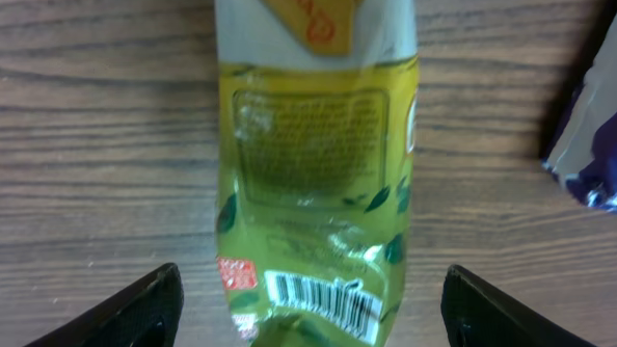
Using clock directions with 12 straight ahead, is the purple packet at pixel 596,159 nearer 9 o'clock or 3 o'clock for someone in front of the camera facing it? 9 o'clock
Towing the wipes packet at pixel 317,29 and the purple packet at pixel 596,159 away from the lens together, is the wipes packet at pixel 317,29 the trailing one? yes
Suppose the purple packet at pixel 596,159 was accidentally set down in the wipes packet at pixel 317,29's spot. To return it, should it go left or right in this view? right
